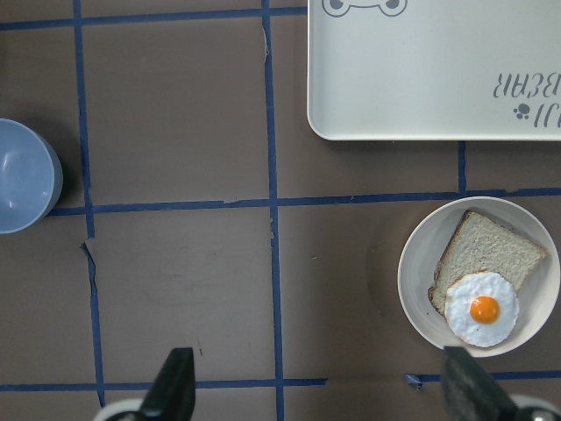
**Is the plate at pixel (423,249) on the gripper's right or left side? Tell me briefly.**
right

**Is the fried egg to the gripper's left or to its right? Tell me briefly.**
Easy: right.

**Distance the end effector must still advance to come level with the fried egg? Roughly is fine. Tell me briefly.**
32 centimetres or so.

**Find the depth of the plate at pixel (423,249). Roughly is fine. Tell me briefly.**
51 centimetres, roughly.

